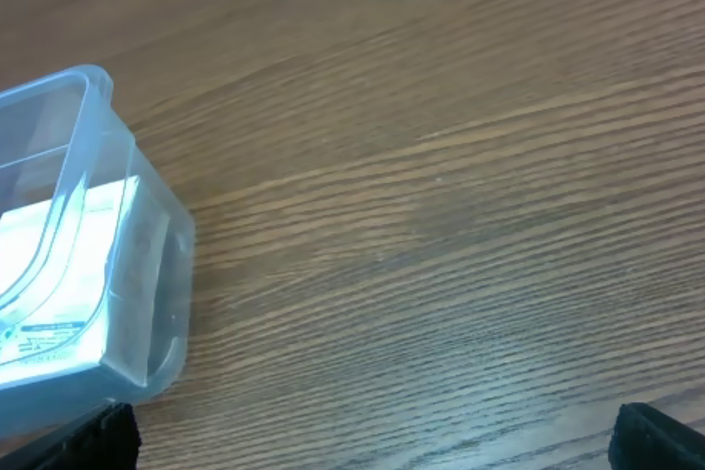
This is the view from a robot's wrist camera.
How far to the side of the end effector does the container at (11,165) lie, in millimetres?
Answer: Probably 189 mm left.
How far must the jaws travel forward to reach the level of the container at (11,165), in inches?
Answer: 7.2 in more.
